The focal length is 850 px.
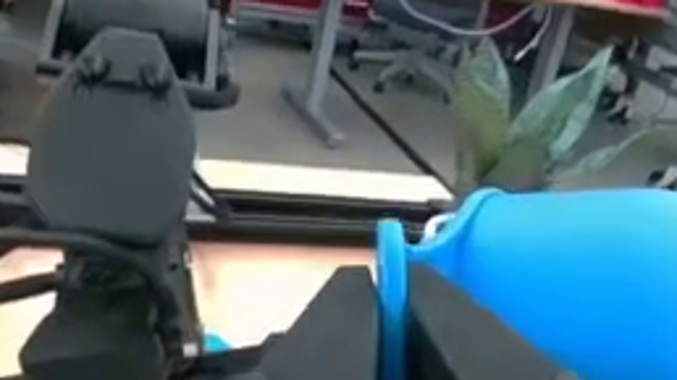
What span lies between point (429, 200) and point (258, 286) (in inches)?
10.27

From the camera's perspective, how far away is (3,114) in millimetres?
2926

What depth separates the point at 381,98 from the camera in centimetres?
405.6

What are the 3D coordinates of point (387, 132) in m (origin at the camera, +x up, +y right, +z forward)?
(0.248, 0.198, 3.606)

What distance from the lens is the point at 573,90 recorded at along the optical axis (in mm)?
637

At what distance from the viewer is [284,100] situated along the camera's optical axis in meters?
3.667

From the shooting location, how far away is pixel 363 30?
13.682ft

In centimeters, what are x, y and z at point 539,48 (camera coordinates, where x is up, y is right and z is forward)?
(64.1, 89.4, 384.6)

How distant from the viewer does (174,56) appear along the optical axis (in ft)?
1.234

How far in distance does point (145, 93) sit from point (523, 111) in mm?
398

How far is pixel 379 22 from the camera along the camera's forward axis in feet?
13.392

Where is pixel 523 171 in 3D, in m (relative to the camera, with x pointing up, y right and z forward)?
(0.014, 0.133, 0.624)

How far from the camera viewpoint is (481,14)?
12.291ft

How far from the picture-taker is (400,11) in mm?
3839

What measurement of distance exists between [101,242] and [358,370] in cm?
23.9

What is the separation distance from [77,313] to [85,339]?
0.015 metres
